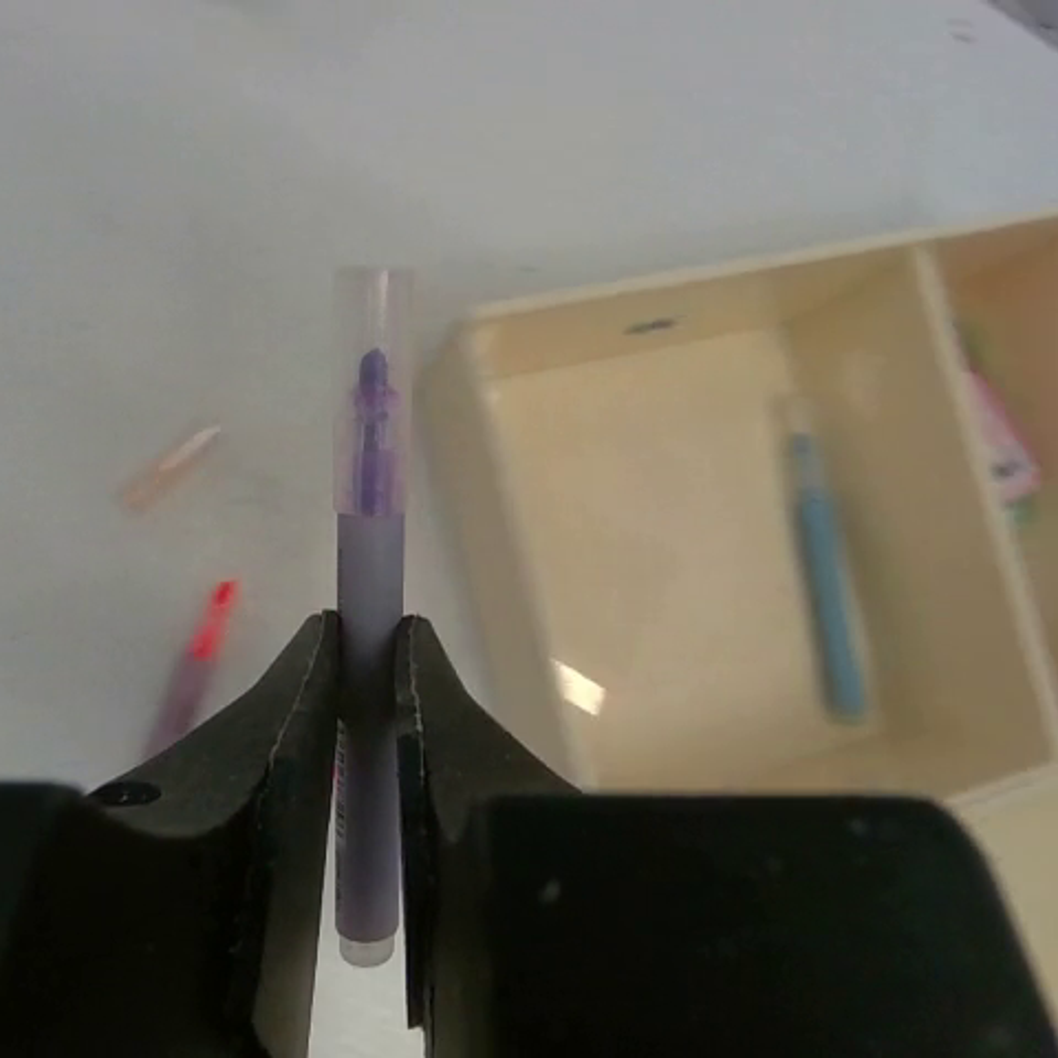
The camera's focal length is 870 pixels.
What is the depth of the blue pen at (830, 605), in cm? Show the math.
Physical size ~ 12.0 cm
Endpoints: (798, 399), (849, 721)
Size in pixels = sqrt((849 - 798)**2 + (721 - 399)**2) = 326 px
Depth = focal length * physical size / size in pixels = 870 * 12.0 / 326 = 32.0 cm
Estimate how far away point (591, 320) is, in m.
0.256
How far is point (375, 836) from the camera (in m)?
0.138
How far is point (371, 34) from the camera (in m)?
0.308
